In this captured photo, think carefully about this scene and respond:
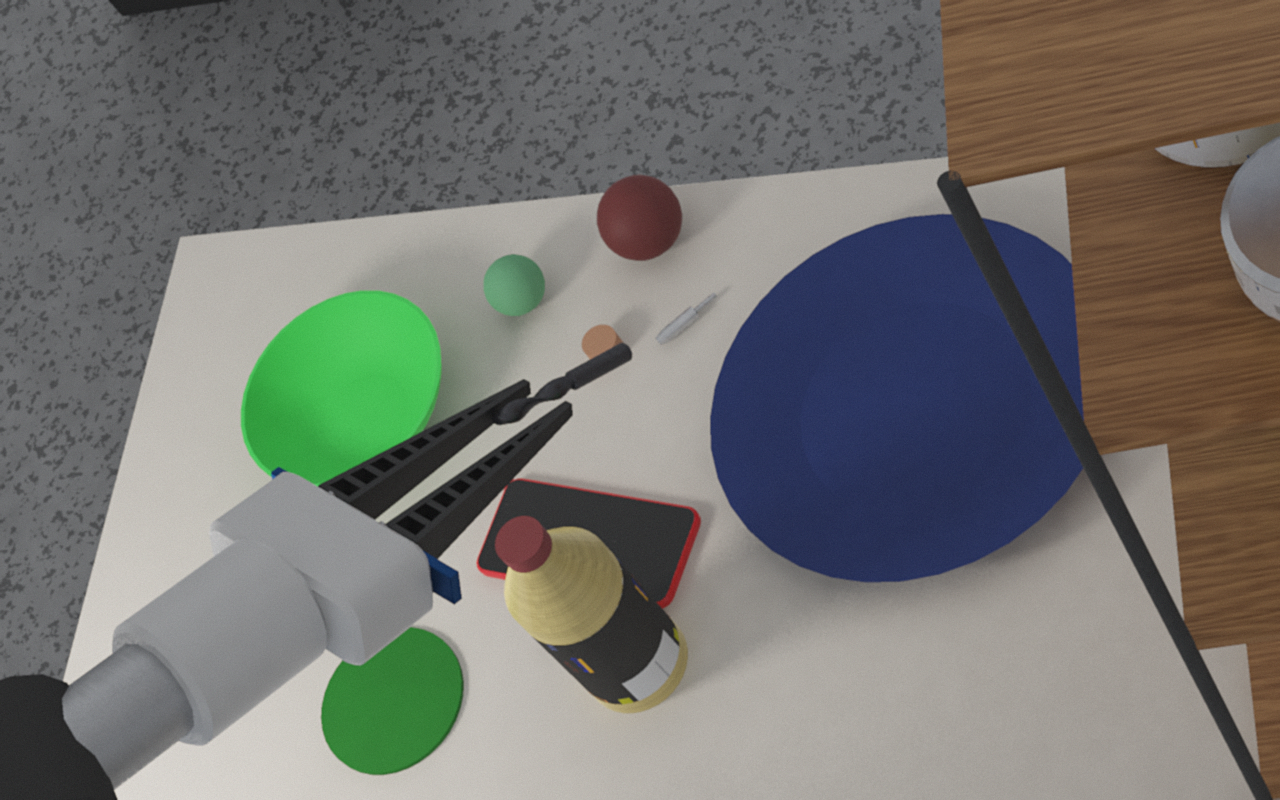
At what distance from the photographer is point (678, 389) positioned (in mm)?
1660

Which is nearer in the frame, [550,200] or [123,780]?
[123,780]

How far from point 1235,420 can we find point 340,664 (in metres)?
0.785

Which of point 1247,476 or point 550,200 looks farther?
point 550,200

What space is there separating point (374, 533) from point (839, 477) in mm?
507

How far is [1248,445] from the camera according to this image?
124.5cm

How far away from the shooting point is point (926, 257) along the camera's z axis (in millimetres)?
1618

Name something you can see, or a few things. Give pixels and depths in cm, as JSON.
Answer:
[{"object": "bottle", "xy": [591, 614], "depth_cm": 145.1}, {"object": "ball", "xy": [514, 285], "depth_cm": 170.8}]

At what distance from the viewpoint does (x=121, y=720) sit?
3.457ft

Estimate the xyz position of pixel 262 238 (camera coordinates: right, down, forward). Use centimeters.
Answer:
(-28.2, -12.1, 187.4)

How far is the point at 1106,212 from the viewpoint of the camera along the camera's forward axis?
109.5 cm

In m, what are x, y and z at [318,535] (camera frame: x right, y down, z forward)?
(-0.145, 0.061, 1.131)

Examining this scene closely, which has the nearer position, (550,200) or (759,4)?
(550,200)

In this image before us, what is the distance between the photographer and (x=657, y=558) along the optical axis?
159.2 cm

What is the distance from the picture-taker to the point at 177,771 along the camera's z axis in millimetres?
1665

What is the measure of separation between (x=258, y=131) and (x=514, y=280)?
1.415 m

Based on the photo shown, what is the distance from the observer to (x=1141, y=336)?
1.059 meters

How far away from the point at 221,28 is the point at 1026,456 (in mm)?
1877
